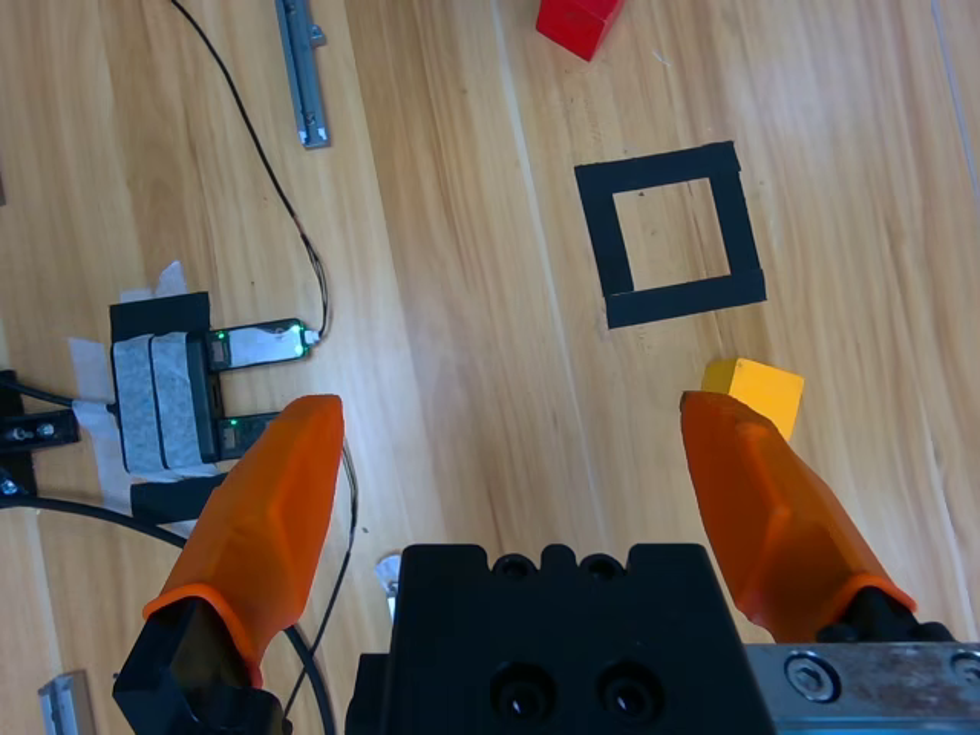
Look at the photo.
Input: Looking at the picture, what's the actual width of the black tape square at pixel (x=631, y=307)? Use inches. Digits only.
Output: 4.0
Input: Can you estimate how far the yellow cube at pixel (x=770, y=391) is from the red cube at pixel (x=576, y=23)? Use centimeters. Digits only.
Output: 23.7
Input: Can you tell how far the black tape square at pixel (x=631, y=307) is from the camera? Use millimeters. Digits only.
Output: 364
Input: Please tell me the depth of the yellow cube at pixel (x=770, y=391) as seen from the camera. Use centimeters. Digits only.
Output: 32.9
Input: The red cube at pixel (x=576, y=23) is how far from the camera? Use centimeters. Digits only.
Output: 34.4
